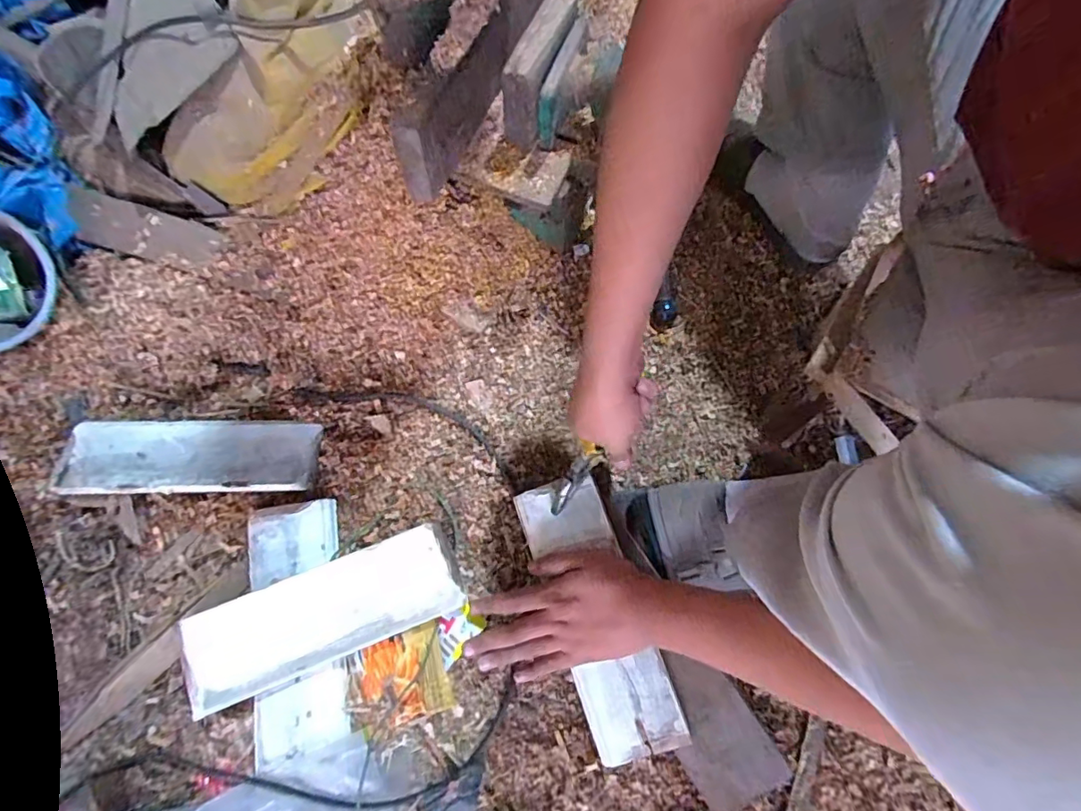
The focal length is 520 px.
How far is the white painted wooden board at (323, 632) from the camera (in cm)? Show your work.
Edge pixels: (183, 672), (451, 559)
Actual size ≈ 29.4 cm
Apparent size = √((451 - 183)² + (672 - 559)²) = 291 px
Distance = focal length · actual size / apparent size = 520 · 29.4 / 291 = 52.5 cm
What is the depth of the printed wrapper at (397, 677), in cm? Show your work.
Edge pixels: (355, 702), (447, 673)
Actual size ≈ 9.7 cm
Apparent size = √((447 - 355)² + (702 - 673)²) = 96 px
Distance = focal length · actual size / apparent size = 520 · 9.7 / 96 = 52.5 cm
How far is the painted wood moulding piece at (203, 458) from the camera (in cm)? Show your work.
Edge pixels: (60, 457), (317, 457)
Actual size ≈ 28.3 cm
Apparent size = 317 - 60 = 257 px
Distance = focal length · actual size / apparent size = 520 · 28.3 / 257 = 57.3 cm
